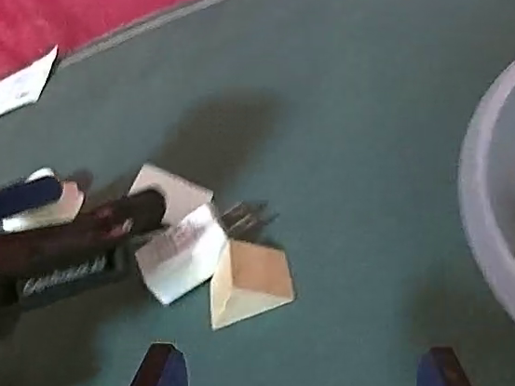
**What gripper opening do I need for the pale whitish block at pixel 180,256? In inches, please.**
1.7 in

